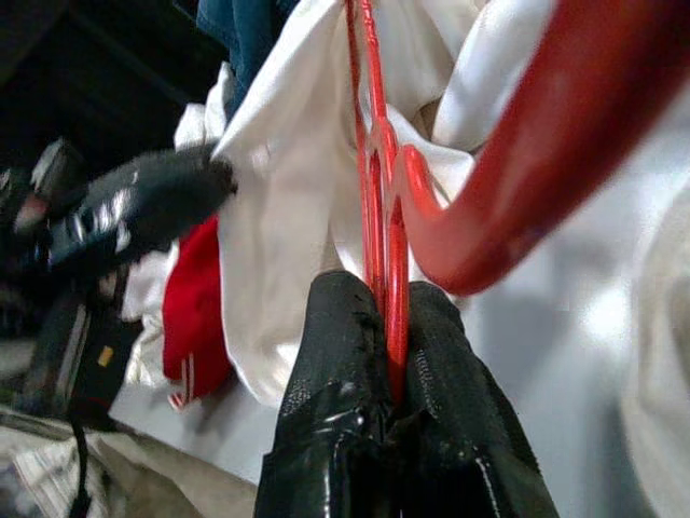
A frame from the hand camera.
Pixel (370, 299) lies at roughly 7.8 cm from the camera.
The camera is separated from pixel (360, 381) by 5.9 cm.
The z-distance from the camera to pixel (99, 225) is 14.1 cm.
